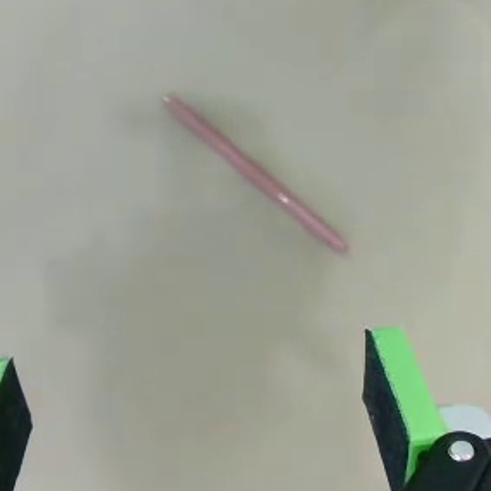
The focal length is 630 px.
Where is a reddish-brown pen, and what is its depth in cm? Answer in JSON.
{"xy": [255, 174], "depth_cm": 36.9}
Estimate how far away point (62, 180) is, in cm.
37.8
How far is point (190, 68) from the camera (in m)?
0.375
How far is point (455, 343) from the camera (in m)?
0.366
